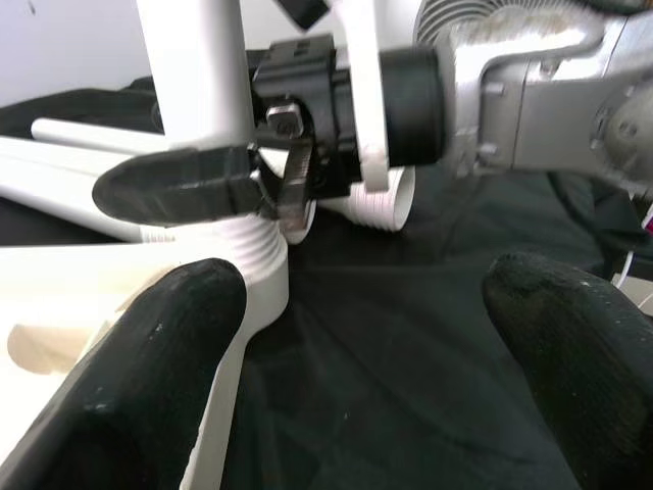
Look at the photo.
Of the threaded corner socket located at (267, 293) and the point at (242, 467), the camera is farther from the threaded corner socket located at (267, 293).
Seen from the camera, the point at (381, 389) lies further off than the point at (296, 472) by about 3 cm.
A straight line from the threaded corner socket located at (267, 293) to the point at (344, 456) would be 8 cm long.
